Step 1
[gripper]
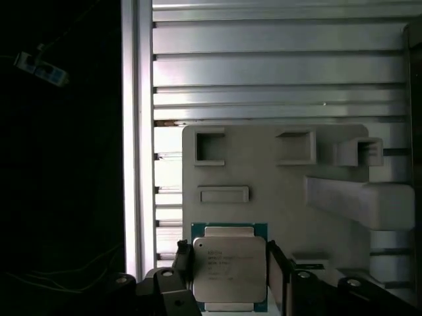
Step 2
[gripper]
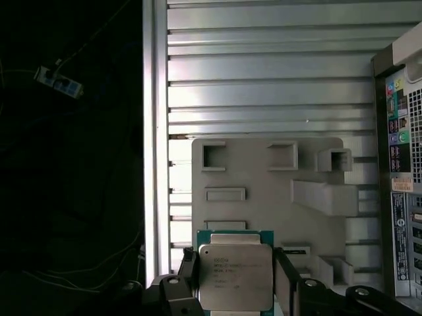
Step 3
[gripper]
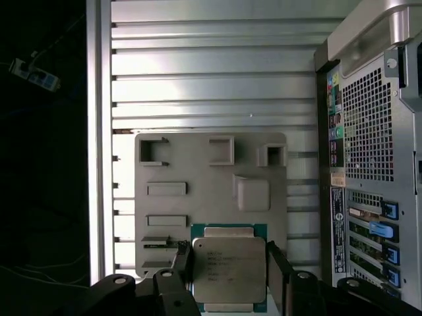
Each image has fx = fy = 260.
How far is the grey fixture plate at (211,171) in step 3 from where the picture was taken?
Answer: It's roughly 374mm from the lens.
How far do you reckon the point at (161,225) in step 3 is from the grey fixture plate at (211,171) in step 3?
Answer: 104mm or so.
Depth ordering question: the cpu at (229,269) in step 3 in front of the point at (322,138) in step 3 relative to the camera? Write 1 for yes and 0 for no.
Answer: 1
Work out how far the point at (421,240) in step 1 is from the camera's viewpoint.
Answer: Looks like 289mm.
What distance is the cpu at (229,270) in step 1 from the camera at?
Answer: Roughly 149mm from the viewpoint.
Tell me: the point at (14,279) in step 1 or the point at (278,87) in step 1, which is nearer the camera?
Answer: The point at (278,87) in step 1.
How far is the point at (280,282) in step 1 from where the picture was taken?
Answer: I'd say 120mm.
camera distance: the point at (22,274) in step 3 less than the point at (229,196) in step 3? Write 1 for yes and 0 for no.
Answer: 0
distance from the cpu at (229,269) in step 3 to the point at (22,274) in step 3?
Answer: Roughly 1467mm in a straight line.
